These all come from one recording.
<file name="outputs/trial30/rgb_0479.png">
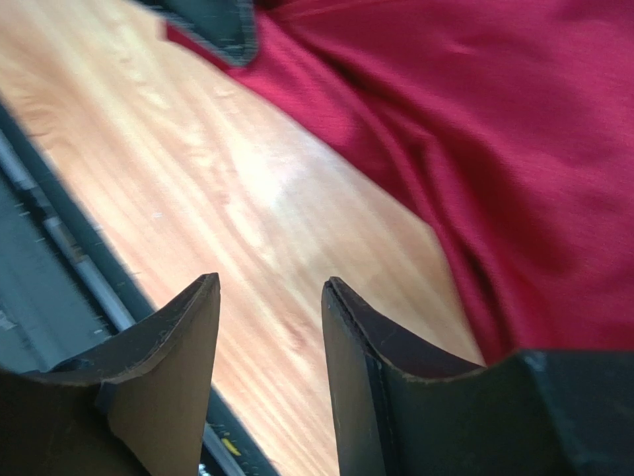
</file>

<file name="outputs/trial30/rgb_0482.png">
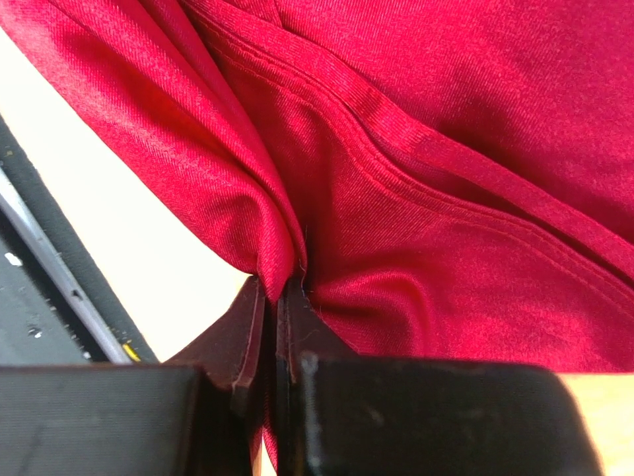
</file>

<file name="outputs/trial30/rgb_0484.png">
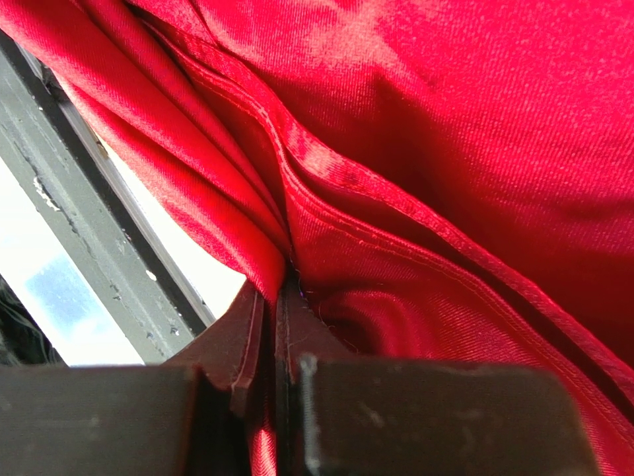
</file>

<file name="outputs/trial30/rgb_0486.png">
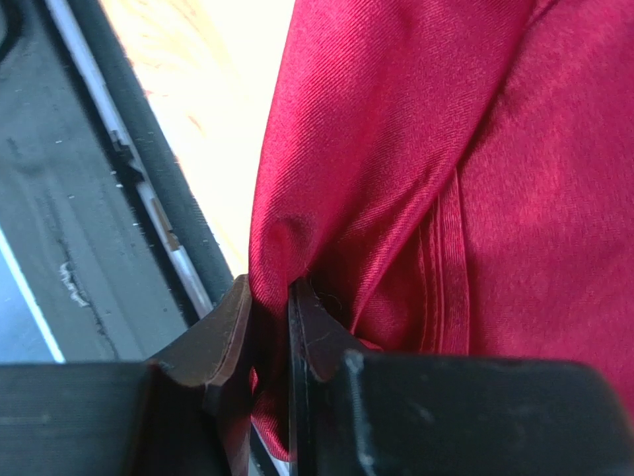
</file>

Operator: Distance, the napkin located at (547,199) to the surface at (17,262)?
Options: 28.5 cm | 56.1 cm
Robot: 28.5 cm
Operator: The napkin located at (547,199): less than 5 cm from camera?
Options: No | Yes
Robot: No
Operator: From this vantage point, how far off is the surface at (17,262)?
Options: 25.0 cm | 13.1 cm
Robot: 25.0 cm
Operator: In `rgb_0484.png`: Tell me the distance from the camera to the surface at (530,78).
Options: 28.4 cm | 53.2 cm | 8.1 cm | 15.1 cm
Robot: 8.1 cm
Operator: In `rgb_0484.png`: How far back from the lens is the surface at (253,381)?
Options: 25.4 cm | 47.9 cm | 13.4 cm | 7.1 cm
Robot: 7.1 cm
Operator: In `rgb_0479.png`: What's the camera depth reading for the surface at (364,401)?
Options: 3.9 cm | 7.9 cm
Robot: 7.9 cm
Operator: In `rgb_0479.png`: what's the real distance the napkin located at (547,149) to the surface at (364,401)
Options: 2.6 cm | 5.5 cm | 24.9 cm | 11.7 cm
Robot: 11.7 cm
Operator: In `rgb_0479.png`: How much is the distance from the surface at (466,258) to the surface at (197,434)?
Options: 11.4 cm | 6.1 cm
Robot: 11.4 cm
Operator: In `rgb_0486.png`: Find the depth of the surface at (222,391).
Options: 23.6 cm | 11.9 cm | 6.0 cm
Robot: 6.0 cm
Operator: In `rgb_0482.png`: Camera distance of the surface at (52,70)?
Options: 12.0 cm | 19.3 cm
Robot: 12.0 cm
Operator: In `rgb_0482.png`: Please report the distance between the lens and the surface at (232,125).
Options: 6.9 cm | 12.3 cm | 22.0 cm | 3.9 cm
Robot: 12.3 cm
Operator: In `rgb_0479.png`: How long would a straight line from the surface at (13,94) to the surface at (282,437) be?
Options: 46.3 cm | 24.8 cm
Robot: 24.8 cm
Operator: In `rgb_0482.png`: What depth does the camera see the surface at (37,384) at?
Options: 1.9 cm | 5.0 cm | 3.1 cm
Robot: 3.1 cm
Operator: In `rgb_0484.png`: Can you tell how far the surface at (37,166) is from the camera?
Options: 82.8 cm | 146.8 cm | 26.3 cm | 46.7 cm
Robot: 26.3 cm
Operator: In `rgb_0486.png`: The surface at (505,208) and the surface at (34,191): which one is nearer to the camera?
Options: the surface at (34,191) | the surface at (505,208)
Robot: the surface at (505,208)
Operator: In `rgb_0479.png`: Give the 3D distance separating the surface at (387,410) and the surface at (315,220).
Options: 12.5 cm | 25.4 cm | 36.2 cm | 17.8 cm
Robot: 12.5 cm
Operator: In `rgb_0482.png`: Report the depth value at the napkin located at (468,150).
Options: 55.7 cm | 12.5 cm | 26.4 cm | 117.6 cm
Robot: 12.5 cm
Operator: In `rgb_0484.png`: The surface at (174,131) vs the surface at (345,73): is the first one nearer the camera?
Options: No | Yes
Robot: No
